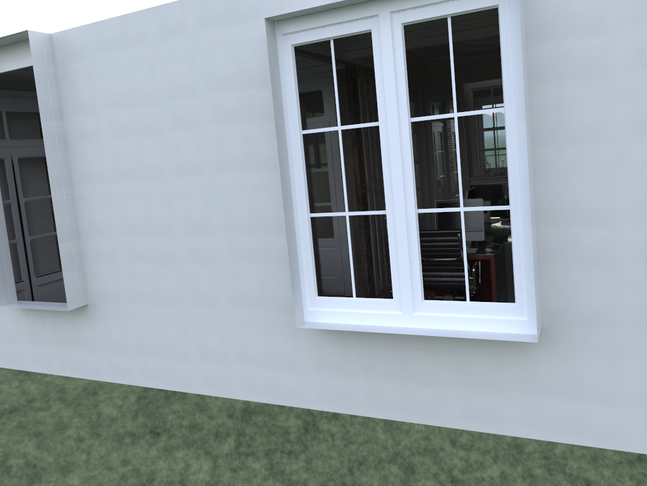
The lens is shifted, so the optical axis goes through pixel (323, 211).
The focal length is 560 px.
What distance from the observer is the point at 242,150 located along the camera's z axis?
3995 millimetres

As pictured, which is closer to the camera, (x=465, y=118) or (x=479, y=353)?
(x=479, y=353)

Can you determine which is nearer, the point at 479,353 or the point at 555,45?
the point at 555,45

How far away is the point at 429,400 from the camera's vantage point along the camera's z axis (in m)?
3.63

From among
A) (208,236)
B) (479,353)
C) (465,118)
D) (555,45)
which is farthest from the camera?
(465,118)

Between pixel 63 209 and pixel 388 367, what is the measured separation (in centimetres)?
300

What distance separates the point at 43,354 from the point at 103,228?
155cm

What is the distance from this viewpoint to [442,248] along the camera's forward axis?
510 cm

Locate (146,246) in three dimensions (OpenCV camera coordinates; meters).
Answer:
(-1.43, 0.28, 4.52)

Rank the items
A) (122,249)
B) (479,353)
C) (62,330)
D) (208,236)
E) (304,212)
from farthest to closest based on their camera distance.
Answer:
(62,330) → (122,249) → (208,236) → (304,212) → (479,353)

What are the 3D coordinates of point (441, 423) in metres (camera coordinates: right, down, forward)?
(0.76, 1.36, 3.61)

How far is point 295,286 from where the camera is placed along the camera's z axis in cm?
371

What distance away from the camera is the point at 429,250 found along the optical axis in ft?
16.9

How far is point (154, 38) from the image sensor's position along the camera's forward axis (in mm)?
4202

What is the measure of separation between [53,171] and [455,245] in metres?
3.51

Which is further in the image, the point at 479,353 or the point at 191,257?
the point at 191,257

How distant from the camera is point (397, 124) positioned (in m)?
3.34

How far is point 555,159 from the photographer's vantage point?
3.11 m

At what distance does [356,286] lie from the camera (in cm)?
701

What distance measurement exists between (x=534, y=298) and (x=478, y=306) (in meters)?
0.32

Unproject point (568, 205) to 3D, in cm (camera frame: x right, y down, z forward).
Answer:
(136, -3, 311)

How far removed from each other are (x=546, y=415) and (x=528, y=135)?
1.66m

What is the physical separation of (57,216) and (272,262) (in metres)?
1.99
